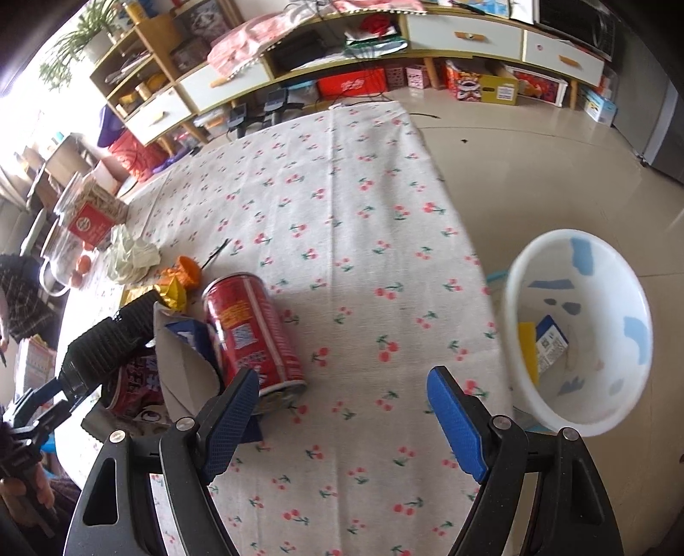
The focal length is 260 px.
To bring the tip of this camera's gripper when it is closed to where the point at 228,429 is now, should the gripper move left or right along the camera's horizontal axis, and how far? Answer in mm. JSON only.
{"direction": "left", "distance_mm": 41}

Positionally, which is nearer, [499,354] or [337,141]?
[499,354]

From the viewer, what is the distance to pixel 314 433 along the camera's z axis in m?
0.160

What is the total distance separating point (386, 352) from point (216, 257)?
0.188 m

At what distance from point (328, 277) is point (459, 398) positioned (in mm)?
139

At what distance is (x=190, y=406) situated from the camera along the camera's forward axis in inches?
4.97

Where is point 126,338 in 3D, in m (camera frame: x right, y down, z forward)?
(-0.148, 0.026, 0.134)

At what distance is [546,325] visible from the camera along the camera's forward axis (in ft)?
0.950

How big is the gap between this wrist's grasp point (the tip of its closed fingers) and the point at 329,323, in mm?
61

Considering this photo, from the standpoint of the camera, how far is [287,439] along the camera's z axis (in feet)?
0.531

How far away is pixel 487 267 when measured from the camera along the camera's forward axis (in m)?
0.495

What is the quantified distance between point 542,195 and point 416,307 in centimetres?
66.5

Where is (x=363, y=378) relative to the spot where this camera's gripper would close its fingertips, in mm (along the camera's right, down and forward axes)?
(12, 14, 38)

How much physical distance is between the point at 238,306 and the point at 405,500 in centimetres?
16.4

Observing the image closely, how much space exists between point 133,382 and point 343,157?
0.274 m

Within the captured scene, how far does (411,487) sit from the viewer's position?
13.3 centimetres

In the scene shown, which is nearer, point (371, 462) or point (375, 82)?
point (371, 462)

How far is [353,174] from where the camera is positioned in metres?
0.236

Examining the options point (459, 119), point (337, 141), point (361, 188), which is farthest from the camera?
point (459, 119)

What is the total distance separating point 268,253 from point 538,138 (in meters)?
0.992

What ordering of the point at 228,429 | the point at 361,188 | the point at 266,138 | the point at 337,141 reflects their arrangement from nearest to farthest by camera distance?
1. the point at 228,429
2. the point at 361,188
3. the point at 337,141
4. the point at 266,138

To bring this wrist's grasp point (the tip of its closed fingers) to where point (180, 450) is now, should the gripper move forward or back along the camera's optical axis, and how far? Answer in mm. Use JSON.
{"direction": "back", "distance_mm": 72}

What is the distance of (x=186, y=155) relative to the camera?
1.042m

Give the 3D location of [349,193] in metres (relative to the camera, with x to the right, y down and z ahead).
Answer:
(0.006, -0.099, 0.227)

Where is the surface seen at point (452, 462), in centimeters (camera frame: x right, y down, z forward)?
(7.0, 10.4, 13.6)

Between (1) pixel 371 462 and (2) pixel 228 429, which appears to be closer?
(2) pixel 228 429

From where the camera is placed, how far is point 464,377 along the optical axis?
0.512 ft
